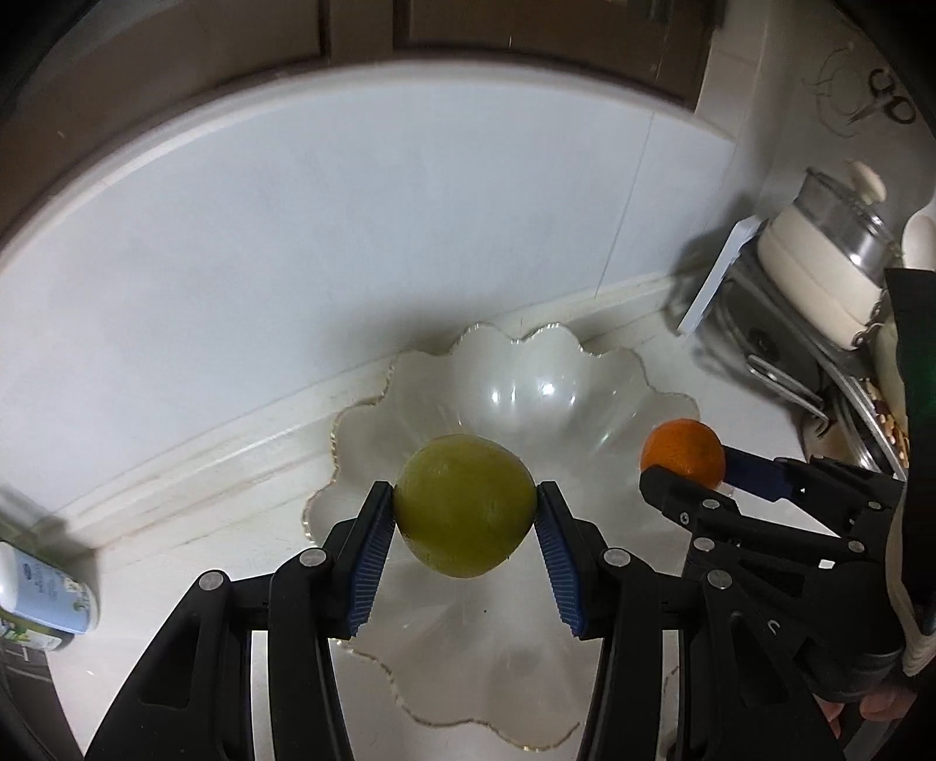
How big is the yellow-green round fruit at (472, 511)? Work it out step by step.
Physical size ≈ 4.2 cm
Opposite edges: (404, 466), (520, 543)
Size in pixels = √((520 − 404)² + (543 − 466)²) = 139 px
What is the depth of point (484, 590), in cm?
21.8
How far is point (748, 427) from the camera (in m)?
0.314
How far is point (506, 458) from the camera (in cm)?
10.8
